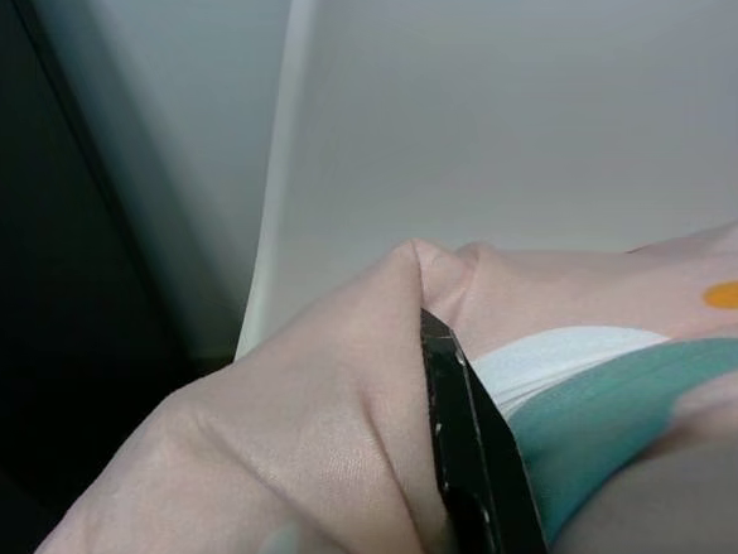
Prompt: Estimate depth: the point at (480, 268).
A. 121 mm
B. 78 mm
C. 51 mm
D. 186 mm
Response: A

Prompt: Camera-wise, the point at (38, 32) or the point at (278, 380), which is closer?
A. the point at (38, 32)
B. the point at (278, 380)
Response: B

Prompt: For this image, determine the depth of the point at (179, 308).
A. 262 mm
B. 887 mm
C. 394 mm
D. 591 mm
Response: B

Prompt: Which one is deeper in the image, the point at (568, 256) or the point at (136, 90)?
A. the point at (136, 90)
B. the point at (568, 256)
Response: A

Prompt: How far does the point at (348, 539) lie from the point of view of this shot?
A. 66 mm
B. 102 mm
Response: A

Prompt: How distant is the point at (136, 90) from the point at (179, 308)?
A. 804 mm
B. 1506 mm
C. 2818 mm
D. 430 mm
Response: D

